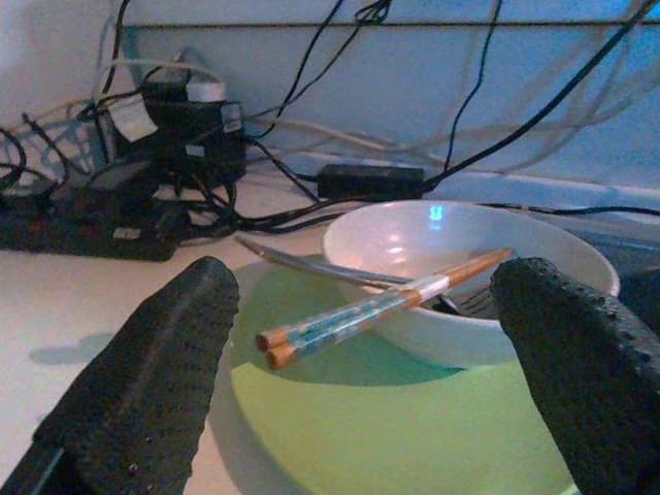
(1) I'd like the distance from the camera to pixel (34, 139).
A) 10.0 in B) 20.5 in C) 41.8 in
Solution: B
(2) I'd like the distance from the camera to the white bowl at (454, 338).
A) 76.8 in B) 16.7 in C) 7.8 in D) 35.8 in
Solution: C
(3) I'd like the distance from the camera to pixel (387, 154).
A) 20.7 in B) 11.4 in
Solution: A
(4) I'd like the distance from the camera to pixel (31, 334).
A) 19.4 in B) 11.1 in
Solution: B
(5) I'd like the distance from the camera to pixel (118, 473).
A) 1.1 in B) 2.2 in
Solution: B
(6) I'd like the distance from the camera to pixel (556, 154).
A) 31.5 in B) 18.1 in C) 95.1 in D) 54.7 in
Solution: B
